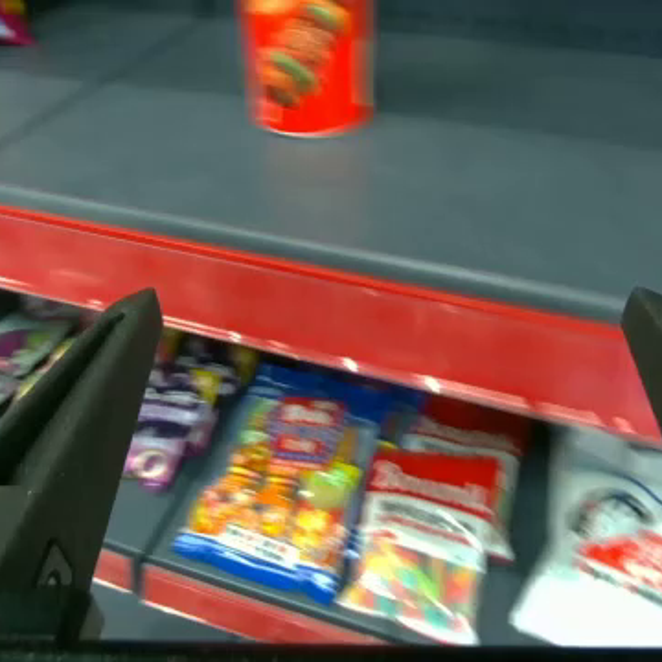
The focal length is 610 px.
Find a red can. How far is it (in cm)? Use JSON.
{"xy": [309, 35], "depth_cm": 29.1}
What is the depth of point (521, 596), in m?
0.57
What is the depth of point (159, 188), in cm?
28.8
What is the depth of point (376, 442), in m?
0.66
